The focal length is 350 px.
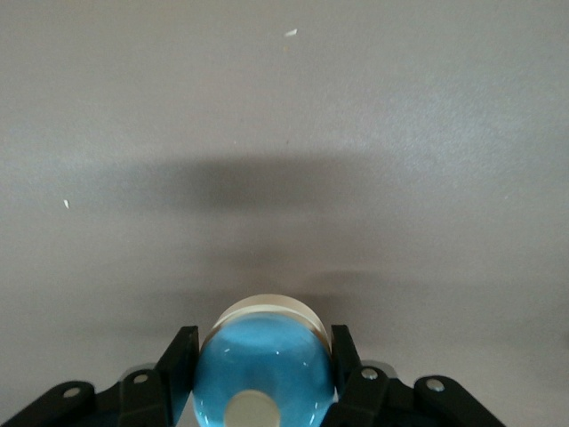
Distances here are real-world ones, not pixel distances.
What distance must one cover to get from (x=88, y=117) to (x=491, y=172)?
22.5 cm

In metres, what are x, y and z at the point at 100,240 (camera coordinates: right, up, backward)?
(-0.115, -0.016, -0.211)

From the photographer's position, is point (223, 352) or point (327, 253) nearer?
point (223, 352)

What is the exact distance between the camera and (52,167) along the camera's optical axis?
20.9 centimetres

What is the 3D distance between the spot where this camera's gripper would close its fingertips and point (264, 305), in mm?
29

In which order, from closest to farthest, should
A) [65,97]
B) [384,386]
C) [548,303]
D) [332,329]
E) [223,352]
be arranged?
1. [384,386]
2. [223,352]
3. [332,329]
4. [548,303]
5. [65,97]

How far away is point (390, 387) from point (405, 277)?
0.085 metres

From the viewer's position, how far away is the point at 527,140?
0.552ft

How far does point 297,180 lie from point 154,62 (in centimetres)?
10.3

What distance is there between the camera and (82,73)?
0.197 metres

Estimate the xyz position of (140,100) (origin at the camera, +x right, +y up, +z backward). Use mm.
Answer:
(-83, 65, -194)

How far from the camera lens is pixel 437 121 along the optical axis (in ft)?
0.568

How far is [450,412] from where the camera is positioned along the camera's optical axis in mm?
92

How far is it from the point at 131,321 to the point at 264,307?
0.388 ft

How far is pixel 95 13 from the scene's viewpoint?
0.191 metres

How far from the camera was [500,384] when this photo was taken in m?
0.187

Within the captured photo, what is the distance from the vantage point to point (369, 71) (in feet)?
0.573

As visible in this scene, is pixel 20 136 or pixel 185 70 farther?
pixel 20 136

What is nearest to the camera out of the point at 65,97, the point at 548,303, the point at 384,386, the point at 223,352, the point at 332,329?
the point at 384,386

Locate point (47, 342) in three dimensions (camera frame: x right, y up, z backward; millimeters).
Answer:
(-160, -86, -228)

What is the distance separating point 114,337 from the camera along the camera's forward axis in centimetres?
22.0

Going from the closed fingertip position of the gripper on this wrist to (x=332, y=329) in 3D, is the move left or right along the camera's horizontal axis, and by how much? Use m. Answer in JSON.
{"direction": "right", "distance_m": 0.030}

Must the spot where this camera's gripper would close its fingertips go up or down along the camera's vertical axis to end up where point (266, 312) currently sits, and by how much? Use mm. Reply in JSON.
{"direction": "up", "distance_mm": 20}

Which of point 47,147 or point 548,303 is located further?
point 47,147

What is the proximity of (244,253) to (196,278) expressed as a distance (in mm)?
34

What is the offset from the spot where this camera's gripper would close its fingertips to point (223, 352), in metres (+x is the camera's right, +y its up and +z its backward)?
(-0.012, 0.009, 0.037)

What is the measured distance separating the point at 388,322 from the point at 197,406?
11.1 cm
